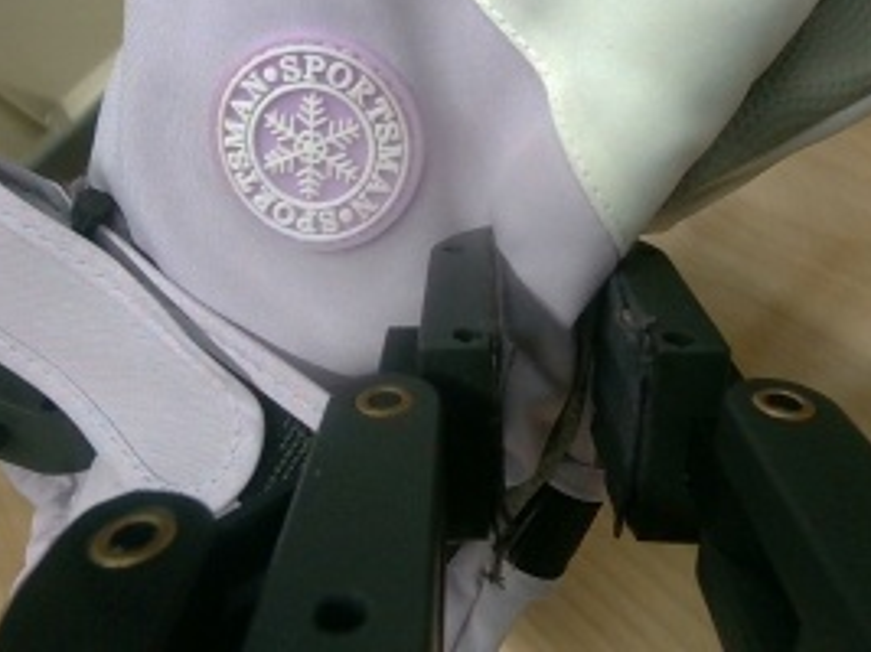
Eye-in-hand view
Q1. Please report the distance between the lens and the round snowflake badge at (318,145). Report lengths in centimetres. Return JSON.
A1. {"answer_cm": 8.8}

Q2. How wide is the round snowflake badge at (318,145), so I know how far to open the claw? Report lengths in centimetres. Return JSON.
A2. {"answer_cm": 2.5}

